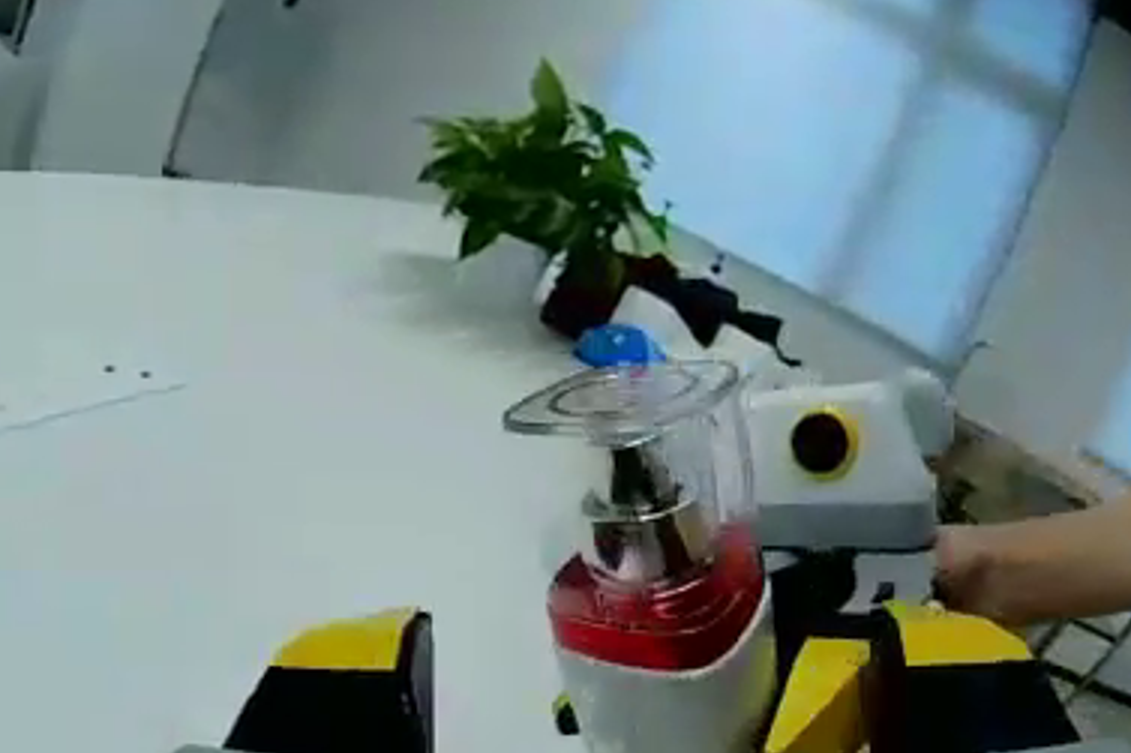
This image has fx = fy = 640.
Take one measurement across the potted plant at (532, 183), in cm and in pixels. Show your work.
True size ≈ 35.3 cm
Edges: (453, 118), (626, 262)
Size in pixels = √((626 - 453)² + (262 - 118)²) = 225 px
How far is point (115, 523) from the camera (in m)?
0.266
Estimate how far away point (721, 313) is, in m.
1.417
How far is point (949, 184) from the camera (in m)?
2.007
